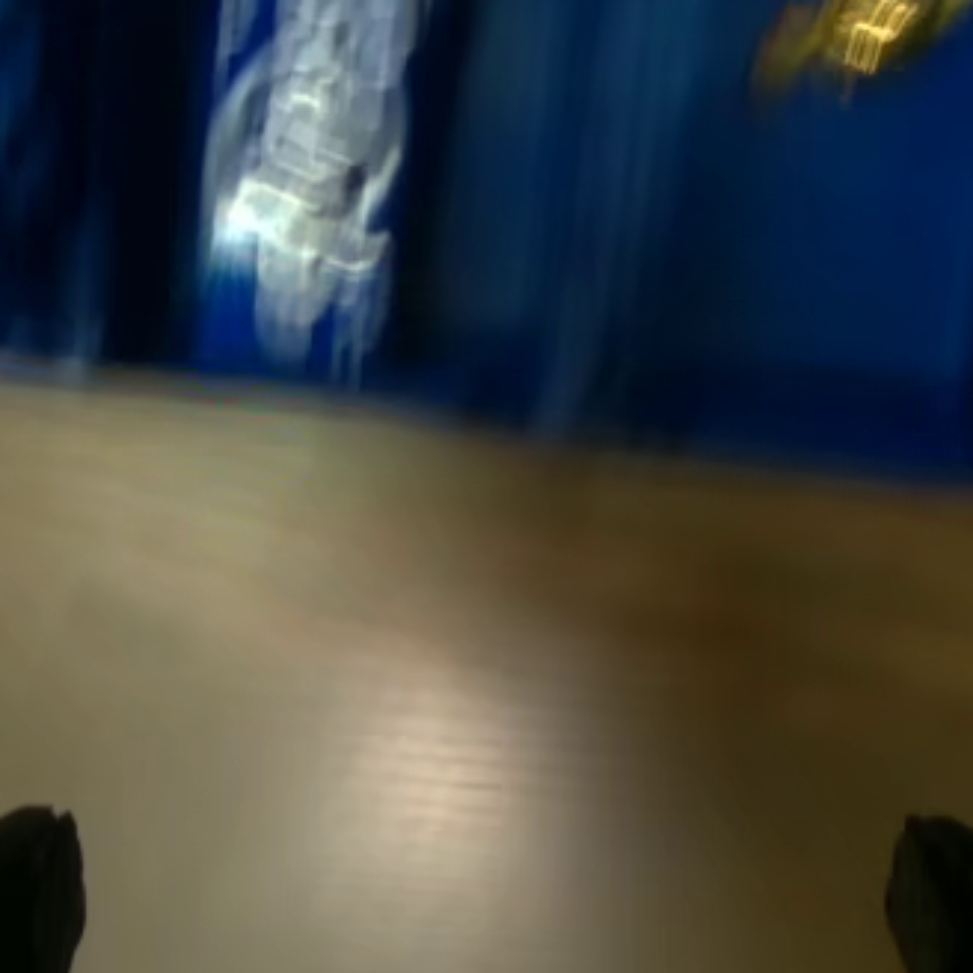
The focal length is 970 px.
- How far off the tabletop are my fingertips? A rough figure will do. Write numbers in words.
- One hundred thirty millimetres
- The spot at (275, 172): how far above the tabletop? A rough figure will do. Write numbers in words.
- Fifty-two millimetres
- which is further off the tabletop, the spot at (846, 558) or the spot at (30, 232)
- The spot at (30, 232)
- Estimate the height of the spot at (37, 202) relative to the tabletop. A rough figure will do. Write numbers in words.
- Sixty-four millimetres
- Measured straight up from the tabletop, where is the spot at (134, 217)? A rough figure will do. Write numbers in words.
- Forty-two millimetres
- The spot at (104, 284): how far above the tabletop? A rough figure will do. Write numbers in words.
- Forty-three millimetres
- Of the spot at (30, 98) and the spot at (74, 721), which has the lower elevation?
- The spot at (74, 721)
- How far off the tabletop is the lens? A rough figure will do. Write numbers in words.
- Two hundred twenty-six millimetres
